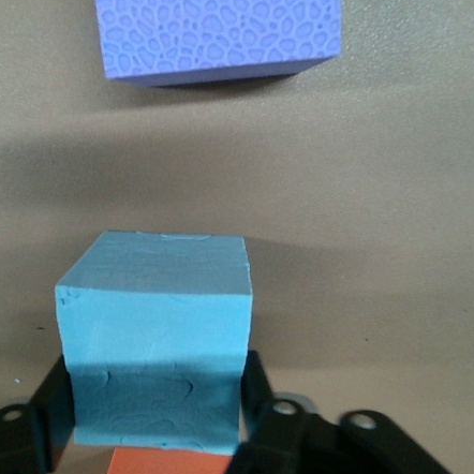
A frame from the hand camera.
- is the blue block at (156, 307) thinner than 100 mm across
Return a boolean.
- True
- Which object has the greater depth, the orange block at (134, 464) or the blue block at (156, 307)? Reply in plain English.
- The orange block, I'd say.
